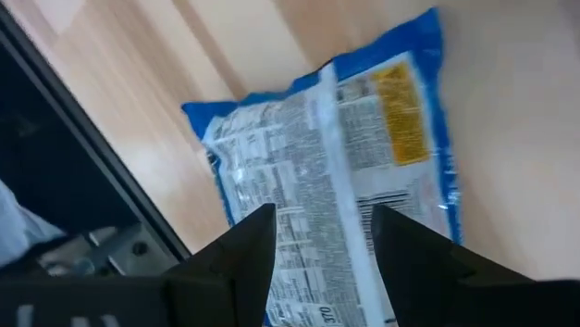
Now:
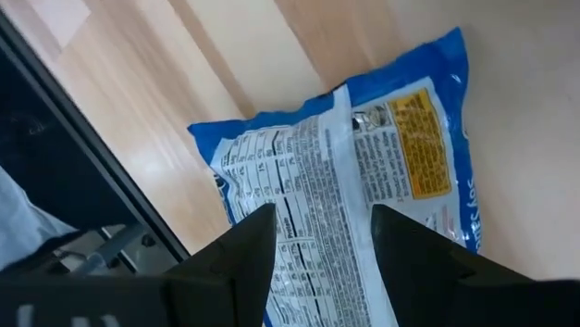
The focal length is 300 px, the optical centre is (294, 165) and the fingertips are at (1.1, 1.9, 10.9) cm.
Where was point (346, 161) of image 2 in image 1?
[331, 130]
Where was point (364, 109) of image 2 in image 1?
[348, 82]
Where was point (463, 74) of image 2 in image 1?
[439, 47]
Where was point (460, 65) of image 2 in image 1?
[436, 39]
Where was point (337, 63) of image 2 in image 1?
[323, 45]
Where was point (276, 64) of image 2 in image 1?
[265, 47]
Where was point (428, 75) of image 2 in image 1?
[407, 49]
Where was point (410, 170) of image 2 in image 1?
[391, 138]
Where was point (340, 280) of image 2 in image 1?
[329, 249]
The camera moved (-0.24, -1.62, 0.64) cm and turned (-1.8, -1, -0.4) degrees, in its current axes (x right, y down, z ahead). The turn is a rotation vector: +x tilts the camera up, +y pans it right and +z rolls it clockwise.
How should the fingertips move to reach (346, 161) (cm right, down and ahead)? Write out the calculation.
In image 1: (331, 130)
Lens distortion: small
With the camera's turn undone = (331, 130) rotated by (1.8, 1, 0.4) degrees = (337, 121)
Shift in y = 121 - 161 = -40 px
Pixels from centre = 121 - 165 = -44 px
Depth = (focal length * move down - pixels from centre * move ahead) / shift = (300 * (-1.62) - (-44) * 0.64) / (-40) = (-486 - (-28.16)) / (-40) = -457.84 / (-40) = 11.4 cm
Right of the camera = (x - centre x) * depth / focal length = (346 - 294) * 11.4 / 300 = 2.0 cm
Down from the camera = (y - centre y) * depth / focal length = (161 - 165) * 11.4 / 300 = -0.2 cm
Offset = (right, down, depth) - fingertips = (2.0, -0.2, 11.4) - (1.1, 1.9, 10.9) = (0.9, -2.1, 0.5) cm
Between the fingers? maybe
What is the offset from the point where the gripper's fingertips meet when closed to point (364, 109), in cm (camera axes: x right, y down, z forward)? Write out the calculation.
In image 1: (348, 82)
Lens distortion: small
With the camera's turn undone = (348, 82) rotated by (1.8, 1, 0.4) degrees = (355, 72)
Shift in y = 72 - 109 = -37 px
Pixels from centre = 72 - 165 = -93 px
Depth = (focal length * move down - pixels from centre * move ahead) / shift = (300 * (-1.62) - (-93) * 0.64) / (-37) = (-486 - (-59.52)) / (-37) = -426.48 / (-37) = 11.5 cm
Right of the camera = (x - centre x) * depth / focal length = (364 - 294) * 11.5 / 300 = 2.7 cm
Down from the camera = (y - centre y) * depth / focal length = (109 - 165) * 11.5 / 300 = -2.1 cm
Offset = (right, down, depth) - fingertips = (2.7, -2.1, 11.5) - (1.1, 1.9, 10.9) = (1.6, -4.0, 0.6) cm
Between the fingers? no
